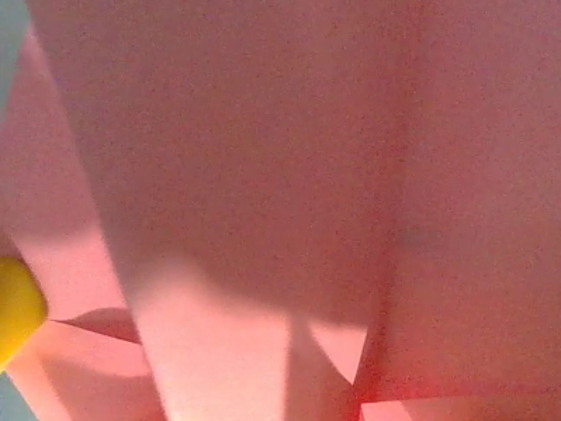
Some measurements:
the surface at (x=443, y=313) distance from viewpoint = 0.095 meters
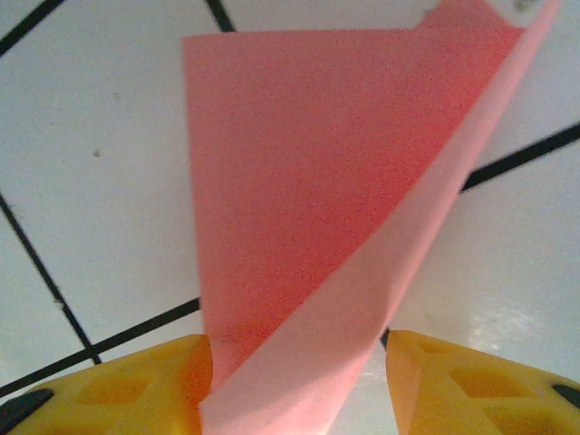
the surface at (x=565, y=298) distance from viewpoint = 0.091 meters
